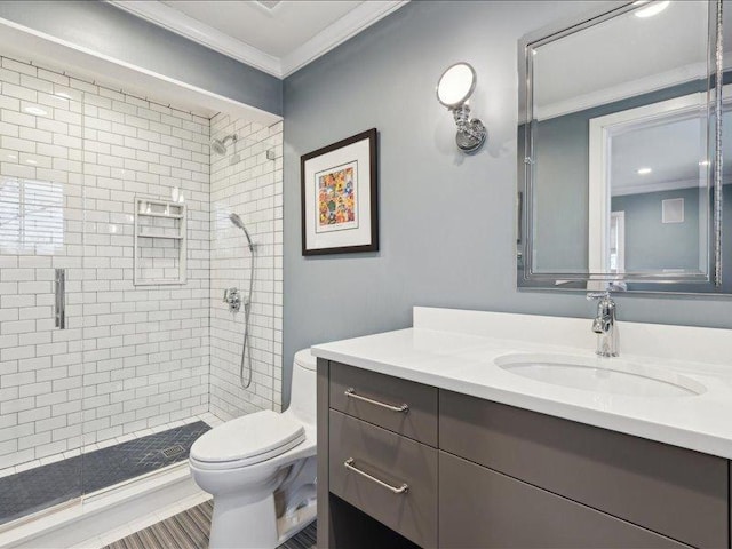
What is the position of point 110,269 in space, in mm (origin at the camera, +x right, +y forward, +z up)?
(-1744, 2641, 35)

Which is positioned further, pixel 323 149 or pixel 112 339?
pixel 112 339

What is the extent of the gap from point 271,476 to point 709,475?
1.44 meters

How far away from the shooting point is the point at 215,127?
117 inches

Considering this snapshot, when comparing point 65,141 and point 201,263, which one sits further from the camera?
point 201,263

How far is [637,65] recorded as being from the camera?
1185 mm

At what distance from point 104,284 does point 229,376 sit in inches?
41.2

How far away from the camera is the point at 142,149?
2.79 meters

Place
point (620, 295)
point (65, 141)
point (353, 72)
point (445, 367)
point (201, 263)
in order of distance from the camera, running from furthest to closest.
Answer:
point (201, 263)
point (65, 141)
point (353, 72)
point (620, 295)
point (445, 367)

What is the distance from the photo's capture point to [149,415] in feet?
8.97

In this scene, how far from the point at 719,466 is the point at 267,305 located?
2.28 m

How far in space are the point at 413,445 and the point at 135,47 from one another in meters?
2.13

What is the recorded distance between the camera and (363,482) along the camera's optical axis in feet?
3.69

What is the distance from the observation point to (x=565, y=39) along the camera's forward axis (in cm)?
131

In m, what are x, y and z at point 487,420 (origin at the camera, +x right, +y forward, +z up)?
(0.27, 0.86, -0.33)

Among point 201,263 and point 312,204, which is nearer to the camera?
point 312,204

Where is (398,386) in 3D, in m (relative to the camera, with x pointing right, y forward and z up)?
(0.09, 1.04, -0.30)

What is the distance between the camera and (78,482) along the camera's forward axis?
78.3 inches

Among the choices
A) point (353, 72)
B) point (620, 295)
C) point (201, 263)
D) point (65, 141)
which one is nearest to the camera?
point (620, 295)

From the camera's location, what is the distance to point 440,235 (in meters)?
1.63

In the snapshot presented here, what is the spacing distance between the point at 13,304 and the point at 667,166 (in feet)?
10.4

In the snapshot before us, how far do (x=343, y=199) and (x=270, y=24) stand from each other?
99cm

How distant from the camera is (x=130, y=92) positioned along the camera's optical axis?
8.96 ft
